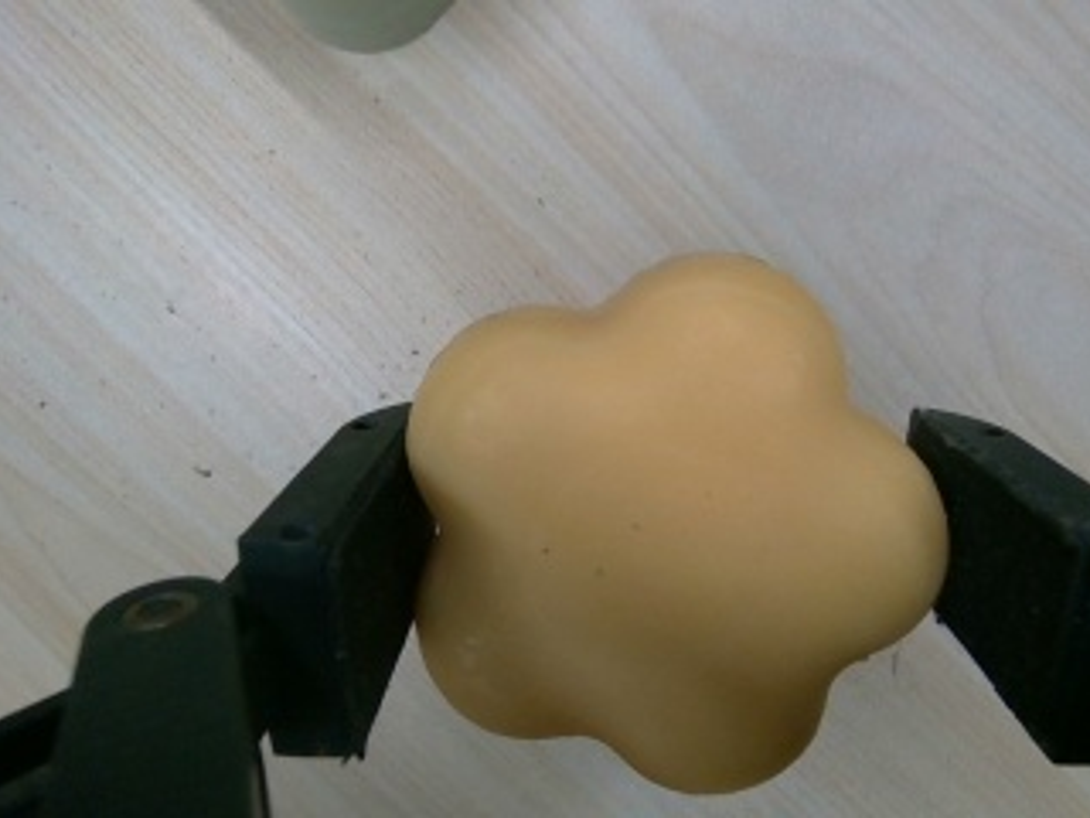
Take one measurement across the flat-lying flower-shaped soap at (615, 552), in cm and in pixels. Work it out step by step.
Real size ≈ 6.0 cm
Opposite edges: (421, 612), (916, 460)
Apparent size = √((916 − 421)² + (612 − 460)²) = 518 px
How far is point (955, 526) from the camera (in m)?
0.09
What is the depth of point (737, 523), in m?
0.07
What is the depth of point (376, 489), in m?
0.08
